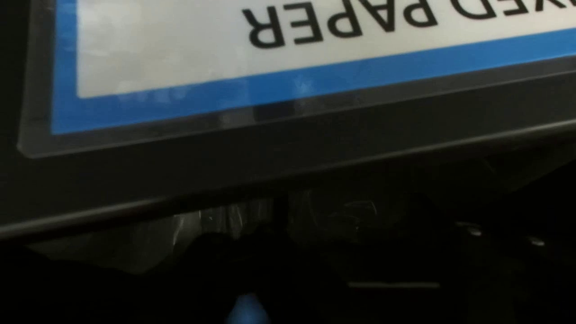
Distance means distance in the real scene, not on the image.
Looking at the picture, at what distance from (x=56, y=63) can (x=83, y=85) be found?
1.2cm

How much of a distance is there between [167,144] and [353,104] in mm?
56

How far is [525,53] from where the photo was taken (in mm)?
115

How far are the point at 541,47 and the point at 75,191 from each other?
6.13 inches

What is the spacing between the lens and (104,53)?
0.100 metres

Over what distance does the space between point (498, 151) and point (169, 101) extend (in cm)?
10.5

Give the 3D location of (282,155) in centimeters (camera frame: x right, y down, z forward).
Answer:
(-0.2, -0.2, 9.5)

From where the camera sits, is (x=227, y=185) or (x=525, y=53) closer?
(x=227, y=185)

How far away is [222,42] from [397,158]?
0.216 feet

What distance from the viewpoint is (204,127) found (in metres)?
0.095

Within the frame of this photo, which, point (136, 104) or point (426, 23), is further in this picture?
point (426, 23)

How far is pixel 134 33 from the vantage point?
0.104m

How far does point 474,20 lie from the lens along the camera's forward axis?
0.388 ft

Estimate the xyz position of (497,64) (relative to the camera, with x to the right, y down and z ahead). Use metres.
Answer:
(0.071, -0.034, 0.112)

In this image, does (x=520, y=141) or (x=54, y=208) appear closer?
(x=54, y=208)

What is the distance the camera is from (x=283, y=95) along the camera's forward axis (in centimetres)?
10.1

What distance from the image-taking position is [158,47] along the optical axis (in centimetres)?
10.3

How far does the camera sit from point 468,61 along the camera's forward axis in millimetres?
112

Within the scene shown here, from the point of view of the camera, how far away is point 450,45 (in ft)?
0.372

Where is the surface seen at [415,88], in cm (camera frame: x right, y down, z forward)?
(4.0, -2.4, 10.6)
